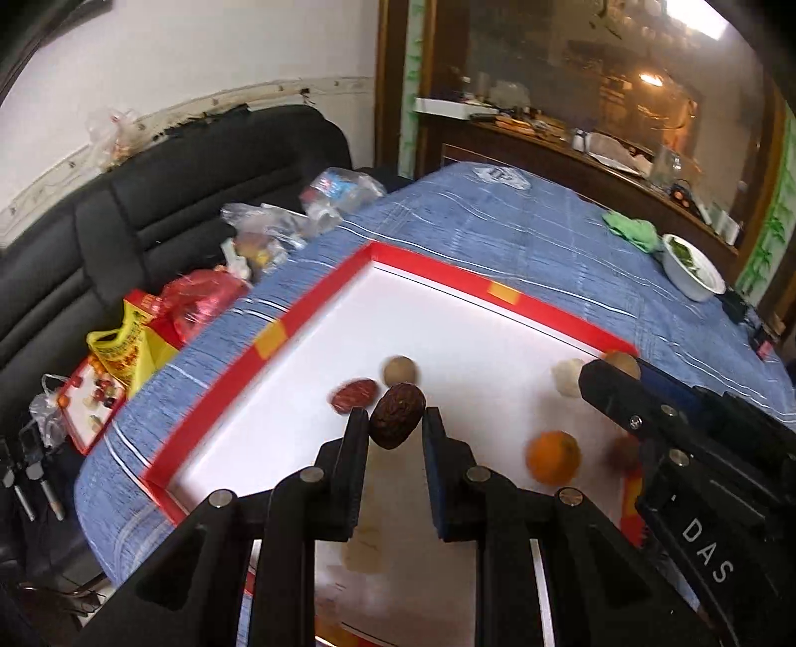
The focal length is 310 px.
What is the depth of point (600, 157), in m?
0.614
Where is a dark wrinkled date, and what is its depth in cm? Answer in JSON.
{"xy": [397, 416], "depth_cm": 11.7}
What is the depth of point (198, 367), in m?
0.178
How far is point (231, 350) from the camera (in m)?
0.189
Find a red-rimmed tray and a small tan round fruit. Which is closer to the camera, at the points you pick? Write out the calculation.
Red-rimmed tray: pixel (319, 299), depth ≈ 21.9 cm
Small tan round fruit: pixel (399, 371), depth ≈ 17.5 cm
Depths: 17.5 < 21.9
Closer to the camera: small tan round fruit
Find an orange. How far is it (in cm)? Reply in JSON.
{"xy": [553, 457], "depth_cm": 13.5}
